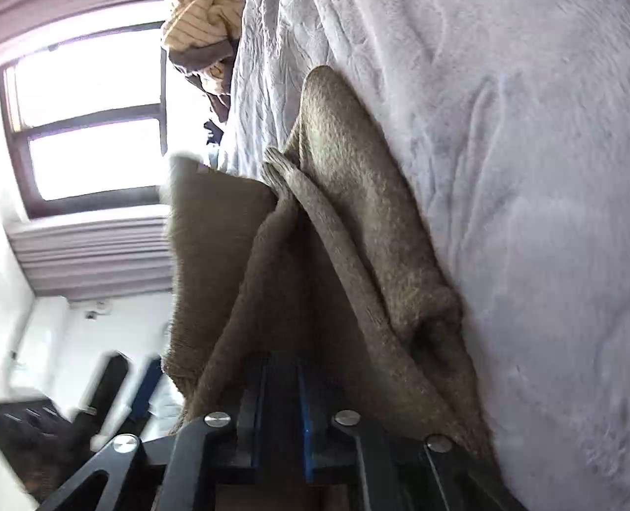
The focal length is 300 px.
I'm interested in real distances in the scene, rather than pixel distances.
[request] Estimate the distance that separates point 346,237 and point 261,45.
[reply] Point 346,237 and point 261,45 are 23.5 cm apart.
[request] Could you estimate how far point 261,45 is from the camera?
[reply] Point 261,45 appears at a camera distance of 23.4 cm.
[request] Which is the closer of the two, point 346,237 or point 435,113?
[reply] In the comparison between point 346,237 and point 435,113, the closer to the camera is point 435,113.
